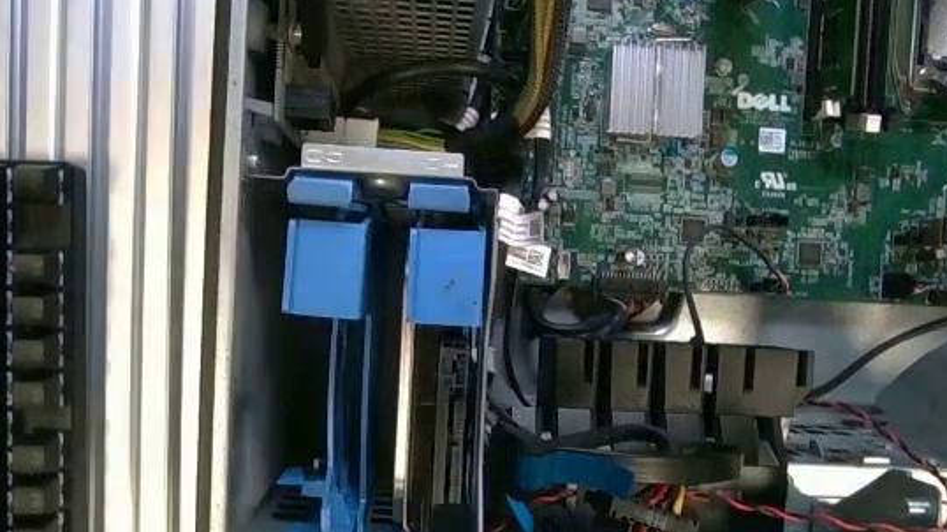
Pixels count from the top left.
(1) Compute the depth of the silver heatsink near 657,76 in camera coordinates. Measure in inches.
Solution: Around 12.6 in
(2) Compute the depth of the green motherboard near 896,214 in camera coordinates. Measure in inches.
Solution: Around 13.2 in
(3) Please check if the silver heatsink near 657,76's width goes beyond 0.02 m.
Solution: Yes
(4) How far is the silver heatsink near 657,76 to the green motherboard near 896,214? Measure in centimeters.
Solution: Around 13.8 cm
